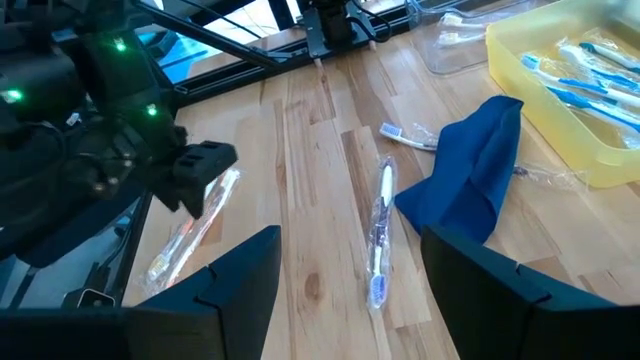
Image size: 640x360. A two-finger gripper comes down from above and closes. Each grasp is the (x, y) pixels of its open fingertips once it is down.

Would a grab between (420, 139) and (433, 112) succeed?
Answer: No

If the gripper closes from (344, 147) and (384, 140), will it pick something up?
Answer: No

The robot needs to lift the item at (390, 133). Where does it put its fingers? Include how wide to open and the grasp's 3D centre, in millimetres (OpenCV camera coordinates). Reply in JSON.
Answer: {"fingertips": [[386, 145], [402, 127]], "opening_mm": 38, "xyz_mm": [95, -61, 447]}

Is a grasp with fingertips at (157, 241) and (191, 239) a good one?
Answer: No

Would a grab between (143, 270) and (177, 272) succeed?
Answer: Yes

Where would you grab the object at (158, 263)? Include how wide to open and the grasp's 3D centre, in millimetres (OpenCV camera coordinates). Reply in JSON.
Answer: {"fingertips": [[144, 267], [178, 269]], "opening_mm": 56, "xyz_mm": [-213, 114, 416]}

